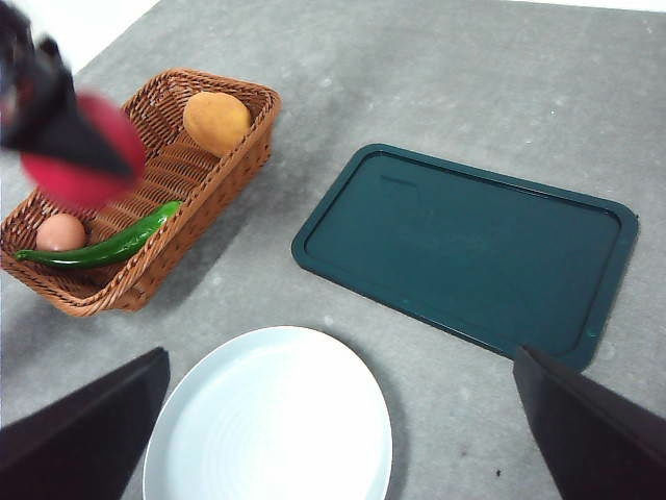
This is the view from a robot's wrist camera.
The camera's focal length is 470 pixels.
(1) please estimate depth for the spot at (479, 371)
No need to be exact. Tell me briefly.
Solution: About 35 centimetres.
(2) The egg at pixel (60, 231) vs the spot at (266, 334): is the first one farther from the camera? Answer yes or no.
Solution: yes
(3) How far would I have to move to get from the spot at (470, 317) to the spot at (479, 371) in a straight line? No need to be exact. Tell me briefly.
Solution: Estimated: 4 centimetres.
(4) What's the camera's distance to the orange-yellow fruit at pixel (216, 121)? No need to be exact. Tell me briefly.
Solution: Roughly 48 centimetres from the viewpoint.
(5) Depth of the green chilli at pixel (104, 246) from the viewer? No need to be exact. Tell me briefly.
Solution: 46 centimetres.
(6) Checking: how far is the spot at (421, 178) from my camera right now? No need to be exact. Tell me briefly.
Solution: Looks like 46 centimetres.
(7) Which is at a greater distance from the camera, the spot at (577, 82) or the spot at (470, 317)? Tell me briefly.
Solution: The farther one is the spot at (577, 82).
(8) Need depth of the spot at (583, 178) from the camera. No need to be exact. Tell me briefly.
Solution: Its depth is about 42 centimetres.
